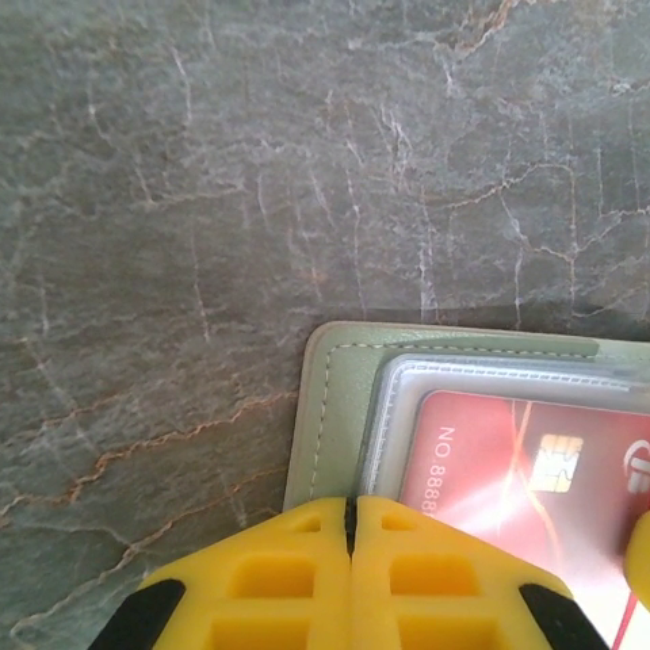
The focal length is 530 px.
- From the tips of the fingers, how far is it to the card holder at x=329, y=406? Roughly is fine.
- Roughly 1 inch.
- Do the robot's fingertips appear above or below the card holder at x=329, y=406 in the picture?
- The robot's fingertips appear below the card holder at x=329, y=406 in the picture.
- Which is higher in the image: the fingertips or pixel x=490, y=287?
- In the image, pixel x=490, y=287 appears higher than the fingertips.
